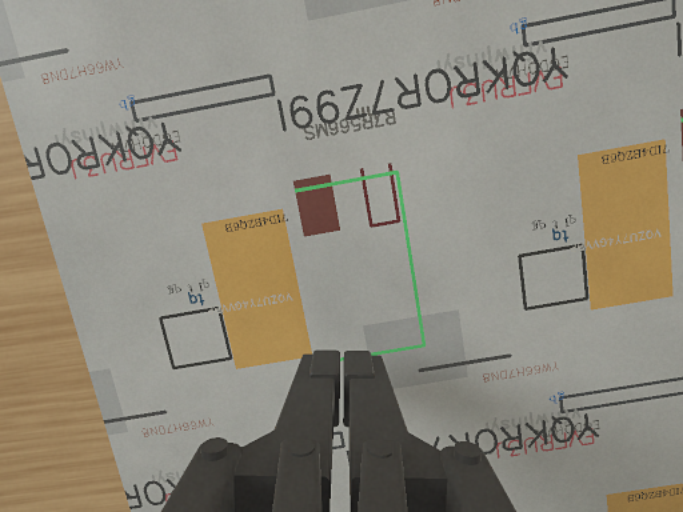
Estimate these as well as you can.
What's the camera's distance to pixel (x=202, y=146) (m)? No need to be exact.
0.13 meters
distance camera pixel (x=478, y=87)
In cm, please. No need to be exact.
13 centimeters
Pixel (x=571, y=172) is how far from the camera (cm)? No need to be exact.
13 centimeters
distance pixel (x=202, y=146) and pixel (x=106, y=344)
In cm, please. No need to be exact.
8 centimeters
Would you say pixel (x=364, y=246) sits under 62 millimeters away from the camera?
no
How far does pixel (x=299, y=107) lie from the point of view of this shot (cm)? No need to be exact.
13 centimeters
